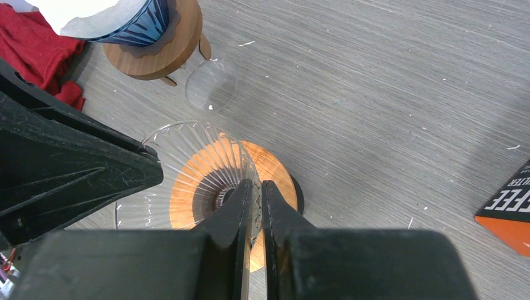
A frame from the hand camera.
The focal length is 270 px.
> Sideways, where's the blue cone near (x=144, y=19) compared to the fingertips?
A: left 9 cm B: right 9 cm
A: left 9 cm
> Checking: how far is the blue cone near (x=144, y=19) from my camera right now?
A: 33 cm B: 20 cm C: 7 cm D: 12 cm
B: 20 cm
